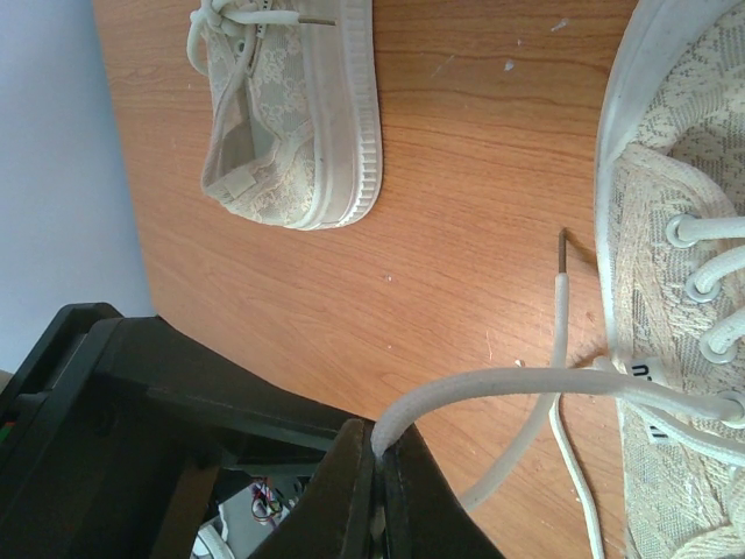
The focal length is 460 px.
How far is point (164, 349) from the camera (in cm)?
11.9
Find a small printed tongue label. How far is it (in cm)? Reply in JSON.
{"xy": [647, 369], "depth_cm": 13.2}
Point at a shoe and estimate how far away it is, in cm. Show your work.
Position in the image: (293, 162)
Endpoints: (213, 118), (377, 106)
Apparent span = sqrt((377 - 213)^2 + (118 - 106)^2) = 164 px
True span: about 8.7 cm
Distance = focal length * true span / apparent span = 460 * 8.7 / 164 = 24.4 cm
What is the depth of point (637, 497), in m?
0.14
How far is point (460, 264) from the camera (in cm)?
24.2
